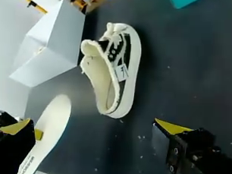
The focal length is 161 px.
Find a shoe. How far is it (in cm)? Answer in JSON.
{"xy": [112, 65], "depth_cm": 33.9}
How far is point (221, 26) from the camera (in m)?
0.265
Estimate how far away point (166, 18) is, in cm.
39.3
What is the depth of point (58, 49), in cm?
54.7
